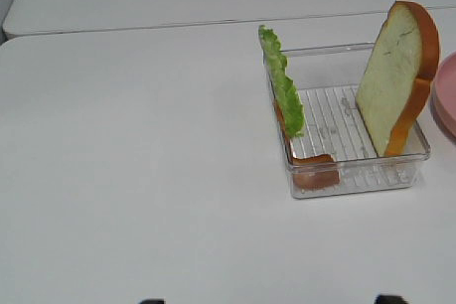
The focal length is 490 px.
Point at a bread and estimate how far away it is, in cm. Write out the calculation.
Location: (393, 90)
Opposite edges: (373, 144), (424, 9)
Size in pixels = √((424 - 373)² + (144 - 9)²) = 144 px
Physical size ≈ 13.8 cm
Distance = focal length · physical size / size in pixels = 490 · 13.8 / 144 = 47.0 cm
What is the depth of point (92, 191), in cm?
48.5
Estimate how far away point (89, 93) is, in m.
0.587
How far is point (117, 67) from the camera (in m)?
0.624
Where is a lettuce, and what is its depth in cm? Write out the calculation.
Location: (287, 97)
Opposite edges: (269, 29), (298, 135)
Size in pixels = √((298 - 269)² + (135 - 29)²) = 110 px
Physical size ≈ 11.4 cm
Distance = focal length · physical size / size in pixels = 490 · 11.4 / 110 = 50.8 cm
